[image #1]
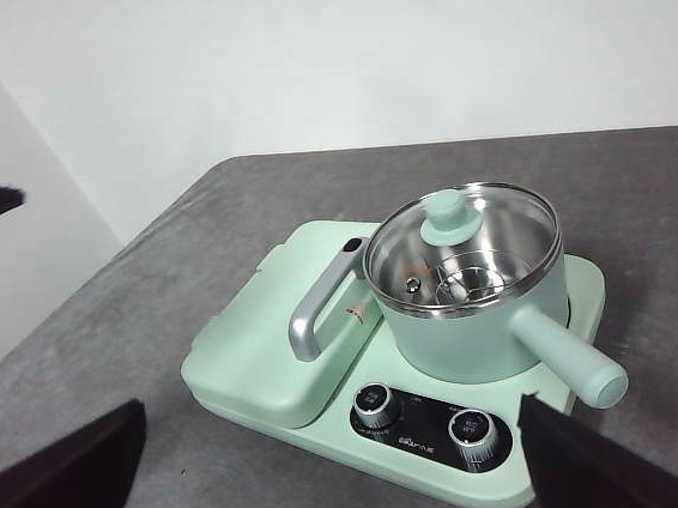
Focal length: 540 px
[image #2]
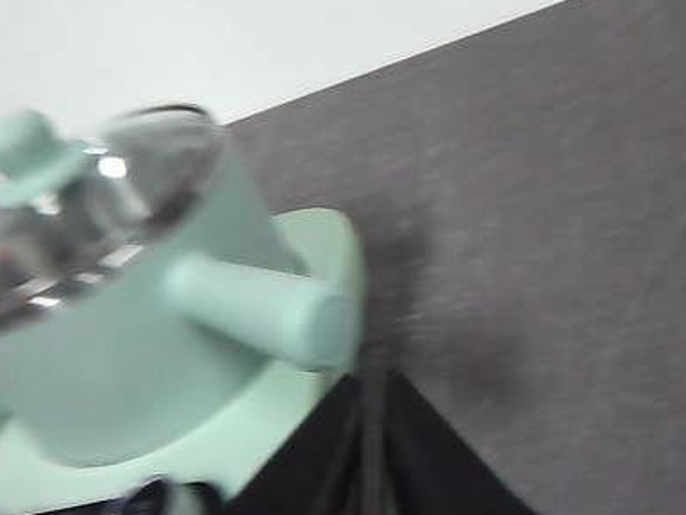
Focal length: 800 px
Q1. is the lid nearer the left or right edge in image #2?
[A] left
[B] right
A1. A

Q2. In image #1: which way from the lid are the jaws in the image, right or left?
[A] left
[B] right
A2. A

